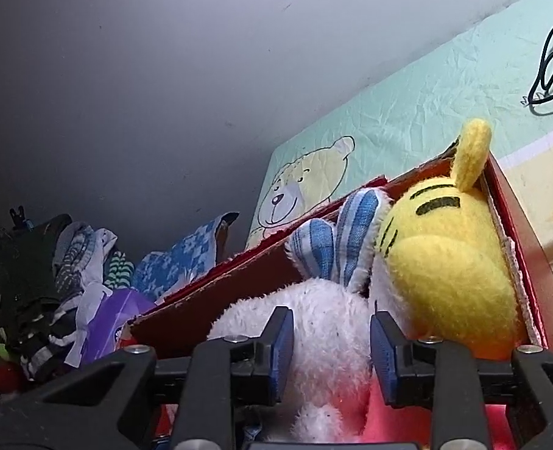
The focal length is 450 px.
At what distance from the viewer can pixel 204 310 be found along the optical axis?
0.31 metres

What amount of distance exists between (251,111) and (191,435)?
638mm

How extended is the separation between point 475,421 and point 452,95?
17.91 inches

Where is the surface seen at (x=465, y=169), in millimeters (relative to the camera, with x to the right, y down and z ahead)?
(70, -20, 158)

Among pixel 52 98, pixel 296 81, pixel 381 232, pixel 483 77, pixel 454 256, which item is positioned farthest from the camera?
pixel 52 98

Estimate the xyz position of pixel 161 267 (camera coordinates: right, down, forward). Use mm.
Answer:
(-199, 73, 769)

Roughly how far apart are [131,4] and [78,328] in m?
0.49

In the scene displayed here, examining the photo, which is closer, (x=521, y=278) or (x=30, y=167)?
(x=521, y=278)

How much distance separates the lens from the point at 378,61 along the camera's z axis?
1.901ft

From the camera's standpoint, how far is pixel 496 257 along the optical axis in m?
0.14

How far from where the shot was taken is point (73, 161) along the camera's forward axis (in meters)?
0.79

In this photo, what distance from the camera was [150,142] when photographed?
74.0 centimetres

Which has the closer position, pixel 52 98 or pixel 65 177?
pixel 52 98

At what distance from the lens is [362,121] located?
1.828 ft

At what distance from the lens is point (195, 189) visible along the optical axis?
0.80 meters

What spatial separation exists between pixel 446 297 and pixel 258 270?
0.16 m

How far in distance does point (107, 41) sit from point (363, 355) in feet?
2.11

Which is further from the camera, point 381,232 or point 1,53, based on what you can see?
point 1,53

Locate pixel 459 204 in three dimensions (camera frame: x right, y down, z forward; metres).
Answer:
(0.064, -0.007, 0.151)

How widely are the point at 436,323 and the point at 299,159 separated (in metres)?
0.50

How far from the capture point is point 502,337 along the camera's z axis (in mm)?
119

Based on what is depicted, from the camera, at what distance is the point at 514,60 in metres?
0.41

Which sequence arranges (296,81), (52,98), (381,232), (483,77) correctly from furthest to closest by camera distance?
(52,98) > (296,81) > (483,77) > (381,232)
